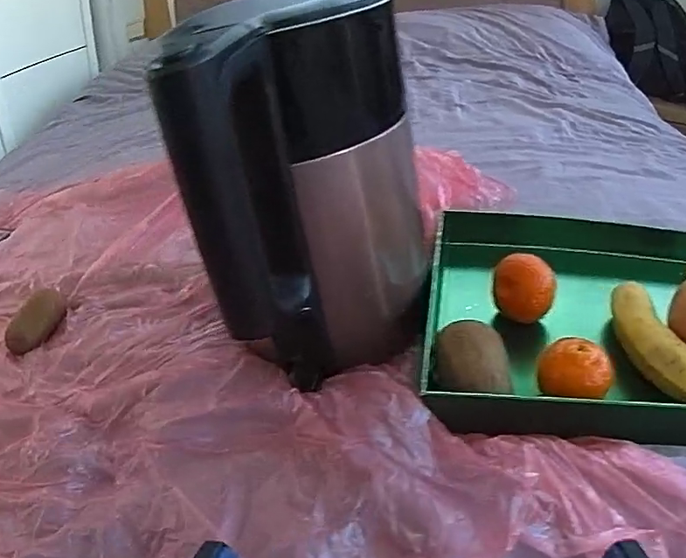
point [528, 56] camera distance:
1261 mm
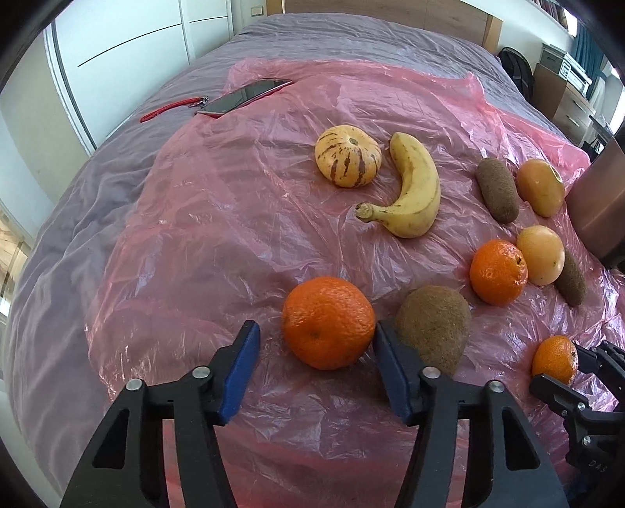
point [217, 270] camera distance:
130 mm
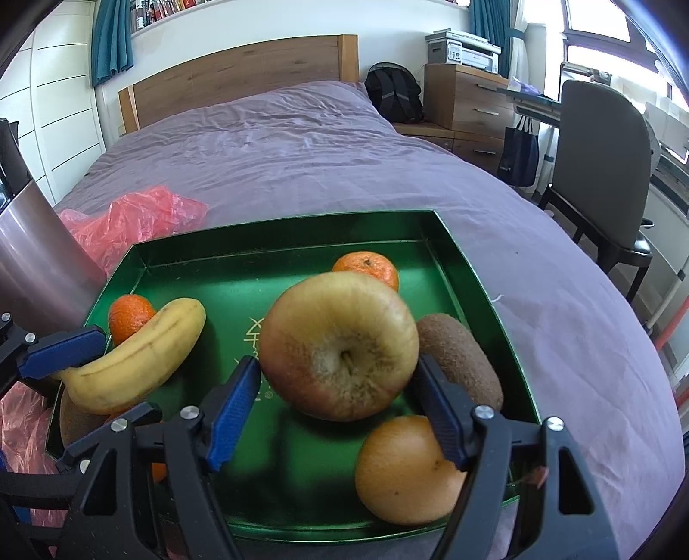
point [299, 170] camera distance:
375 mm
